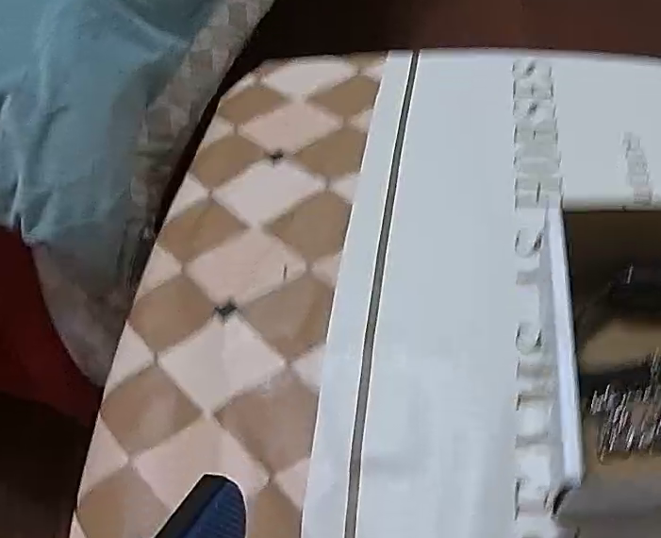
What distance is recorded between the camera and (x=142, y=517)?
0.869 feet

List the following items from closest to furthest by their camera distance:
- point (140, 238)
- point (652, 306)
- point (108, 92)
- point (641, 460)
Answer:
point (641, 460)
point (652, 306)
point (108, 92)
point (140, 238)

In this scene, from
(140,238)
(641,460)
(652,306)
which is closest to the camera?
(641,460)

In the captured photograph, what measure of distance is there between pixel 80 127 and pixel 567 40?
1088 mm

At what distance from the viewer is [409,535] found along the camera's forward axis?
232 mm

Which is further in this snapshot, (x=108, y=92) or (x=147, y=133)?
(x=147, y=133)

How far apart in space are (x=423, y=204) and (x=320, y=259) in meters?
0.07

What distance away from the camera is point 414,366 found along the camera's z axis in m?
0.28

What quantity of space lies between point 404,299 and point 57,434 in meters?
0.76

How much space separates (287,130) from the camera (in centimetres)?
40.2

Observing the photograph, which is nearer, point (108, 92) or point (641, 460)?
point (641, 460)

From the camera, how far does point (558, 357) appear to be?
191 mm

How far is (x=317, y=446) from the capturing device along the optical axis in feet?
0.87

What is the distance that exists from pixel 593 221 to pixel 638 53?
3.513ft

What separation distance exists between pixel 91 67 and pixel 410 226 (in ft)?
0.81

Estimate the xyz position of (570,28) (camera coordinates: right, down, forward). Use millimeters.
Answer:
(506, -552, 1138)

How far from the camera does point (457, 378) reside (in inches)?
10.59

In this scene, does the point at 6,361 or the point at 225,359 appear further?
the point at 6,361

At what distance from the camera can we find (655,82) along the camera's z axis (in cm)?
35.9

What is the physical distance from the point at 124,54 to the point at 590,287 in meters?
0.35

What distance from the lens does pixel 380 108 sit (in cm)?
39.5

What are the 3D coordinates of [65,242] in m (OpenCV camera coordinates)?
(-0.182, -0.020, 0.364)

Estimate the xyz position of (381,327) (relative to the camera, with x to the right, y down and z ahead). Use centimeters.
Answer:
(2.6, 3.0, 29.5)
